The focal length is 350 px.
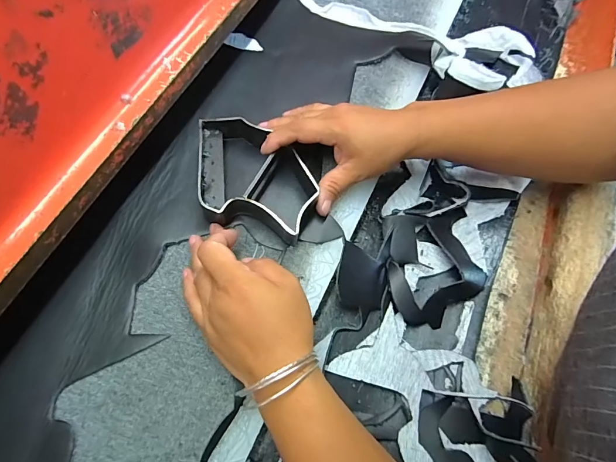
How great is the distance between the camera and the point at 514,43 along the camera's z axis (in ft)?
1.647

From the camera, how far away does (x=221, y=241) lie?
28.9 centimetres

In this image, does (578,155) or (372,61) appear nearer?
(578,155)

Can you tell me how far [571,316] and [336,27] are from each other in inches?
16.53

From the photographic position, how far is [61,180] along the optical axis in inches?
10.66

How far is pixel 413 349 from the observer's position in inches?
13.52

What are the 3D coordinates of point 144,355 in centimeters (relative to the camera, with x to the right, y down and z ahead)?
(-14.0, 10.6, 29.2)

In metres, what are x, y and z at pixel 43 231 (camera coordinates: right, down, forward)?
(-0.204, 0.000, 0.256)

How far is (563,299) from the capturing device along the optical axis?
33.9cm

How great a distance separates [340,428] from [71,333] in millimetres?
236

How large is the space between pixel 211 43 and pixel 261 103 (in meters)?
0.085

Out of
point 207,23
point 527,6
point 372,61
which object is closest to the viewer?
point 207,23

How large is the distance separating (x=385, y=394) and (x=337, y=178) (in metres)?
0.204

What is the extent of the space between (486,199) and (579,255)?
0.095 metres

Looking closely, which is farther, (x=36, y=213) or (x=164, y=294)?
(x=164, y=294)

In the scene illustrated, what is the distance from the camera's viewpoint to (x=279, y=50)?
1.464 feet

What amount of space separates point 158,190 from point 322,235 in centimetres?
17.3

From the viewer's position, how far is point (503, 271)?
0.377 m

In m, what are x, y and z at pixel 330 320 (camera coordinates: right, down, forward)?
(0.021, 0.089, 0.356)

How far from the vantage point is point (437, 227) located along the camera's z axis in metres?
0.396

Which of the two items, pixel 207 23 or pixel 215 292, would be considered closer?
pixel 215 292

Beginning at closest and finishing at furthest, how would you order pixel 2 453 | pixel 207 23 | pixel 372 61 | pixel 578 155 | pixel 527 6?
1. pixel 2 453
2. pixel 578 155
3. pixel 207 23
4. pixel 372 61
5. pixel 527 6

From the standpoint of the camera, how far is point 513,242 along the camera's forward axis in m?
0.390
